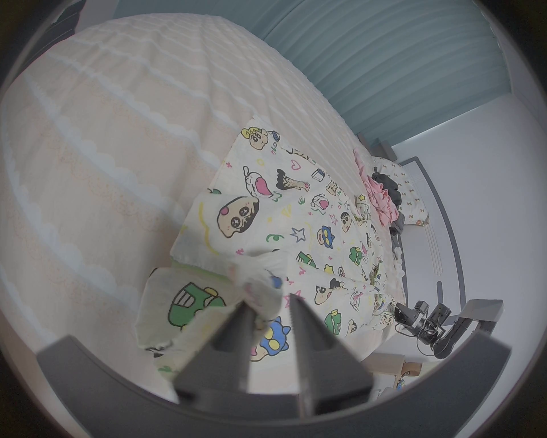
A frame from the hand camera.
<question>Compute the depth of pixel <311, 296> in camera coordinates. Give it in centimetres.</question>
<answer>~16.3cm</answer>
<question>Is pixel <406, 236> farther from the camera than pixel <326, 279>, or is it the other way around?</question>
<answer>pixel <406, 236></answer>
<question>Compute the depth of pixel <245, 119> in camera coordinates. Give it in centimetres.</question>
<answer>~20.6cm</answer>
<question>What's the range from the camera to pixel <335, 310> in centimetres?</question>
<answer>~18.8cm</answer>
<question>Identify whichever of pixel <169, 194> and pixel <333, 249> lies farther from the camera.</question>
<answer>pixel <333, 249></answer>
